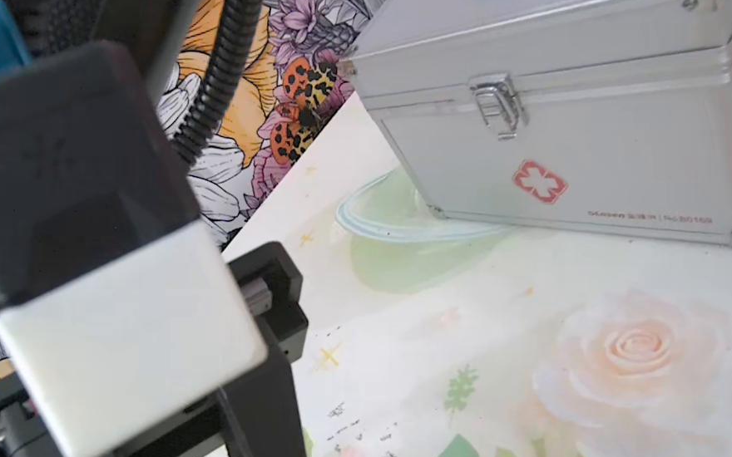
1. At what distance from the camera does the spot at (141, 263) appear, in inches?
Looks like 3 inches.
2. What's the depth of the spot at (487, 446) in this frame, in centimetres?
Around 35 centimetres.
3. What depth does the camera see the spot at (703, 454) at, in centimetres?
About 29 centimetres.
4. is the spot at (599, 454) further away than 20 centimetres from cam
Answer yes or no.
yes
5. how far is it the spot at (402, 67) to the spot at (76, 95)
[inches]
Around 14 inches.
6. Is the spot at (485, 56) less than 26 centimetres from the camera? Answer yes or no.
no
